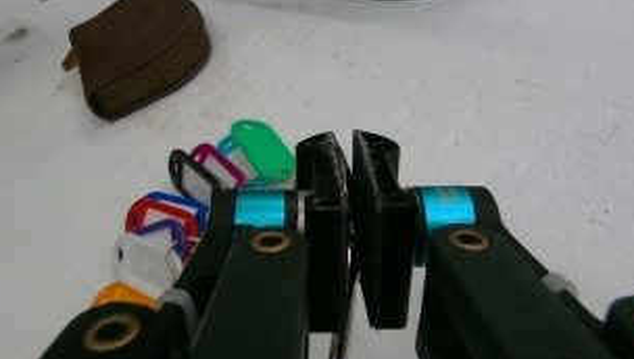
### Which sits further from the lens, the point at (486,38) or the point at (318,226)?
the point at (486,38)

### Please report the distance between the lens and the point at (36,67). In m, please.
approx. 0.362m

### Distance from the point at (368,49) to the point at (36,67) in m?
approx. 0.278m

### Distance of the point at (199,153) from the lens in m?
approx. 0.219m

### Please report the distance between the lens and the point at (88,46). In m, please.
approx. 0.291m

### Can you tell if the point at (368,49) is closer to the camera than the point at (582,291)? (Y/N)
N

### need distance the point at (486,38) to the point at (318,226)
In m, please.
approx. 0.185m

